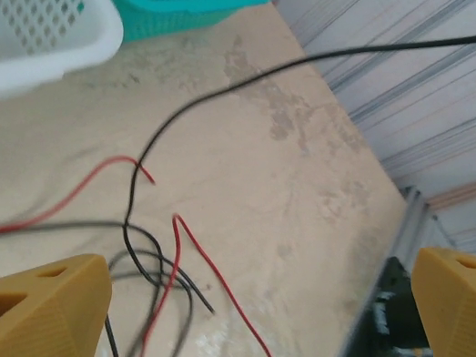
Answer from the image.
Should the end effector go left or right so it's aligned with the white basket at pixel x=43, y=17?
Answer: left
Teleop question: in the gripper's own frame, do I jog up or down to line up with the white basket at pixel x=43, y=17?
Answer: up
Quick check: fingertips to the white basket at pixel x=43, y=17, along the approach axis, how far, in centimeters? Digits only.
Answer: 22.1
